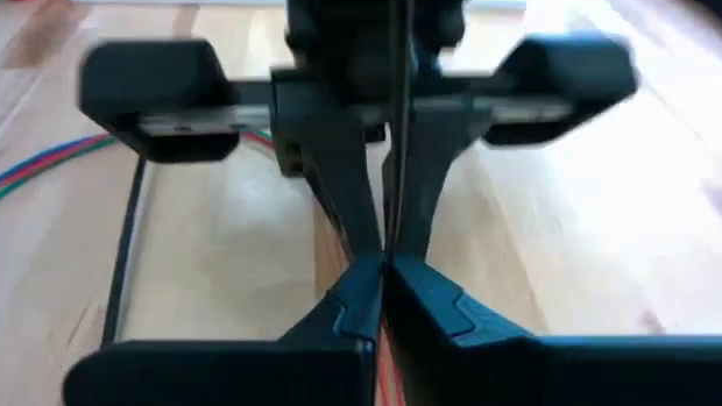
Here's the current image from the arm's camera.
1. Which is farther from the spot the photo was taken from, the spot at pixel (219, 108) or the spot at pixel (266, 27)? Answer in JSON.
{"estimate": "spot at pixel (266, 27)"}
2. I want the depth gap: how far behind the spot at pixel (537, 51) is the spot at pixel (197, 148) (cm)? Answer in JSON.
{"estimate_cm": 2.4}
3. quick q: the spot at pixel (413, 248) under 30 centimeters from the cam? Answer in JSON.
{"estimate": true}
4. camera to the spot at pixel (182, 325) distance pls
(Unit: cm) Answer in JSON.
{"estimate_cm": 15.7}
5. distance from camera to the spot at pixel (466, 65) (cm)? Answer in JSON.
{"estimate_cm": 27.0}
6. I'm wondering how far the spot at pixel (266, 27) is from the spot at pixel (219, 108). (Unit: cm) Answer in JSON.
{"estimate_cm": 20.5}
